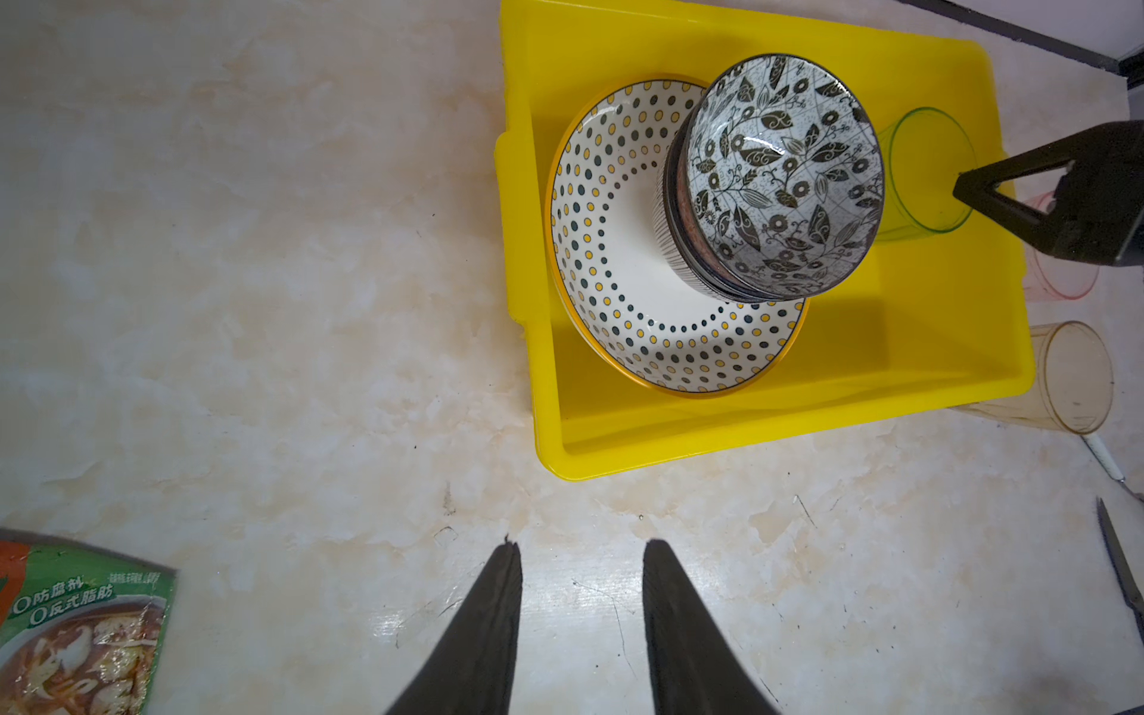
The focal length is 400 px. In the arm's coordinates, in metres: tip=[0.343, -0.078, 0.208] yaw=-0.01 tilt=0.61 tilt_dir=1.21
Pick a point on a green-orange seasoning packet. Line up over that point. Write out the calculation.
Green-orange seasoning packet: pixel (105, 671)
Where the gripper would land: (507, 448)
Gap right in the picture ≈ -0.213 m
Gap up in the picture ≈ -0.102 m
Picture right, in the arm's axes = (cos(yaw), sin(yaw)) = (cos(-0.01), sin(-0.01)) = (1.000, -0.010)
Picture up, in the arm's axes = (-sin(yaw), cos(yaw)) = (0.010, 1.000)
Move = gap right * picture right + gap up * picture up = -0.213 * (1.000, -0.010) + (-0.102) * (0.010, 1.000) = (-0.214, -0.100) m
Target = tip + move = (0.343, -0.078) + (-0.214, -0.100) = (0.129, -0.178) m
Length of the move = sqrt((-0.214)^2 + (-0.100)^2) = 0.236 m
Lined up before moving (within 0.02 m)? 0.236 >= 0.02, so no
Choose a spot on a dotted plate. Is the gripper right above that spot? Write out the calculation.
Dotted plate: pixel (693, 344)
Where the gripper would land: (507, 448)
Gap right in the picture ≈ 0.127 m
Gap up in the picture ≈ 0.069 m
Picture right, in the arm's axes = (cos(yaw), sin(yaw)) = (cos(-0.01), sin(-0.01)) = (1.000, -0.010)
Picture up, in the arm's axes = (-sin(yaw), cos(yaw)) = (0.010, 1.000)
Move = gap right * picture right + gap up * picture up = 0.127 * (1.000, -0.010) + 0.069 * (0.010, 1.000) = (0.128, 0.068) m
Target = tip + move = (0.343, -0.078) + (0.128, 0.068) = (0.471, -0.010) m
Length of the move = sqrt(0.128^2 + 0.068^2) = 0.145 m
Lined up (within 0.02 m)? 0.145 >= 0.02, so no
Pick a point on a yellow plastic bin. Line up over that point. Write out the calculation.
Yellow plastic bin: pixel (915, 338)
Where the gripper would land: (507, 448)
Gap right in the picture ≈ 0.354 m
Gap up in the picture ≈ 0.080 m
Picture right, in the arm's axes = (cos(yaw), sin(yaw)) = (cos(-0.01), sin(-0.01)) = (1.000, -0.010)
Picture up, in the arm's axes = (-sin(yaw), cos(yaw)) = (0.010, 1.000)
Move = gap right * picture right + gap up * picture up = 0.354 * (1.000, -0.010) + 0.080 * (0.010, 1.000) = (0.355, 0.076) m
Target = tip + move = (0.343, -0.078) + (0.355, 0.076) = (0.698, -0.002) m
Length of the move = sqrt(0.355^2 + 0.076^2) = 0.363 m
Lined up before moving (within 0.02 m)? 0.363 >= 0.02, so no
